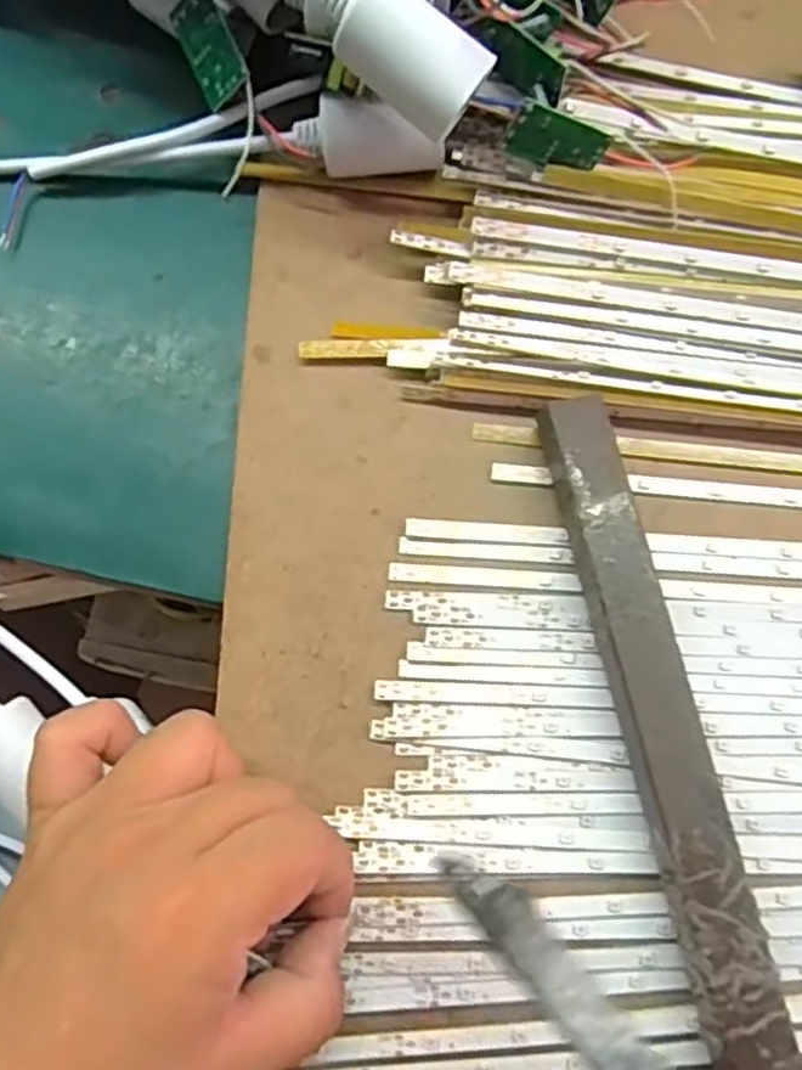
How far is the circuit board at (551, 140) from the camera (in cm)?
27.6
